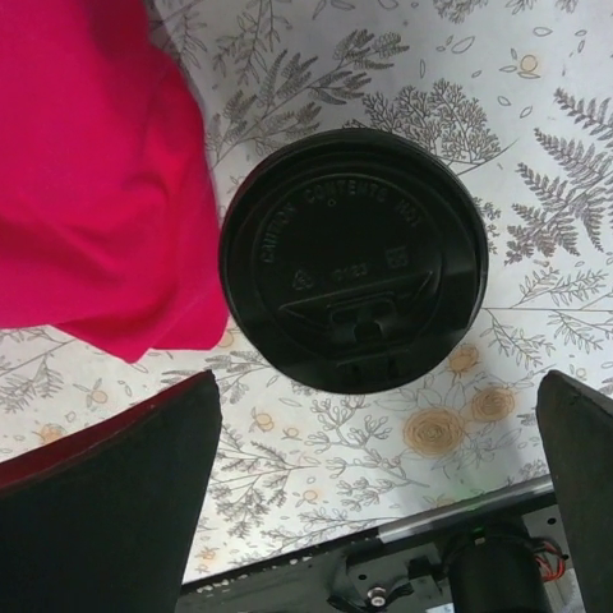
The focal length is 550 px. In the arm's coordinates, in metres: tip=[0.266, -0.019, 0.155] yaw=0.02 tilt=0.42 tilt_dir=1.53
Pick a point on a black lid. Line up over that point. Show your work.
Black lid: at (354, 248)
Spot straight below the gripper: (376, 321)
Error right in the picture ~ -0.006 m
Error up in the picture ~ 0.025 m
Picture right, in the arm's axes = (cos(yaw), sin(yaw)) = (cos(0.02), sin(0.02)) = (1.000, 0.020)
Picture up, in the arm's axes = (-sin(yaw), cos(yaw)) = (-0.020, 1.000)
Move = error right * picture right + error up * picture up = -0.006 * (1.000, 0.020) + 0.025 * (-0.020, 1.000) = (-0.007, 0.025) m
Target = tip + move = (0.266, -0.019) + (-0.007, 0.025) = (0.259, 0.006) m
Length of the move = sqrt((-0.007)**2 + 0.025**2) = 0.026 m
Lined up to begin with (within 0.02 m)? 0.026 >= 0.02, so no
